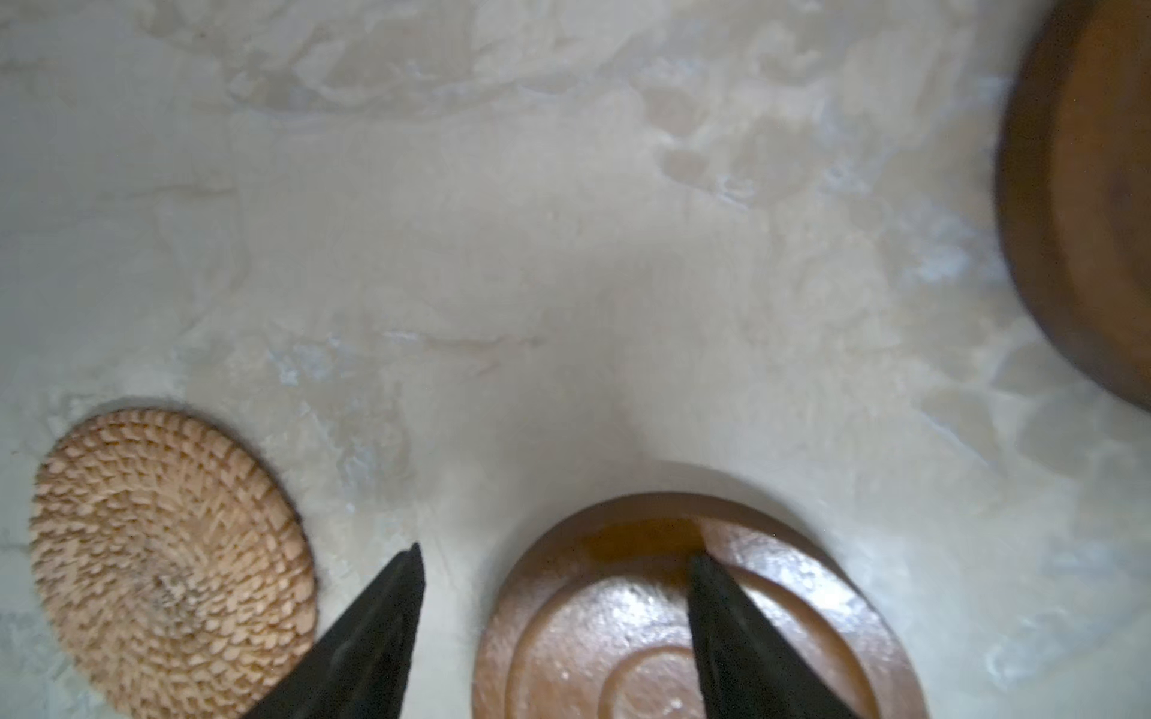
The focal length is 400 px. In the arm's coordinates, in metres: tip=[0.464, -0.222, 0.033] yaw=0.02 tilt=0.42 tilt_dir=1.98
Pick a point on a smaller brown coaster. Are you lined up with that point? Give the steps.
Smaller brown coaster: at (585, 645)
Where the gripper would land: (553, 561)
Error right in the image ≈ 0.008 m
Error up in the image ≈ -0.019 m
Image right, in the arm's axes = (cos(yaw), sin(yaw)) = (cos(0.02), sin(0.02)) = (1.000, 0.020)
Image up, in the arm's axes = (-sin(yaw), cos(yaw)) = (-0.020, 1.000)
Move = error right × image right + error up × image up = 0.008 × (1.000, 0.020) + (-0.019) × (-0.020, 1.000) = (0.008, -0.019) m
Goal = tip + move = (0.464, -0.222) + (0.008, -0.019) = (0.472, -0.241) m
Length of the move = √(0.008² + (-0.019)²) = 0.021 m
Lined up (within 0.02 m)? 0.021 ≥ 0.02, so no
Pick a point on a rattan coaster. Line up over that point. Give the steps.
Rattan coaster: at (174, 558)
Where the gripper would land: (553, 561)
Error right in the image ≈ -0.123 m
Error up in the image ≈ -0.016 m
Image right, in the arm's axes = (cos(yaw), sin(yaw)) = (cos(0.02), sin(0.02)) = (1.000, 0.020)
Image up, in the arm's axes = (-sin(yaw), cos(yaw)) = (-0.020, 1.000)
Move = error right × image right + error up × image up = -0.123 × (1.000, 0.020) + (-0.016) × (-0.020, 1.000) = (-0.123, -0.018) m
Goal = tip + move = (0.464, -0.222) + (-0.123, -0.018) = (0.341, -0.240) m
Length of the move = √((-0.123)² + (-0.018)²) = 0.124 m
Lined up before moving (within 0.02 m)? 0.124 ≥ 0.02, so no
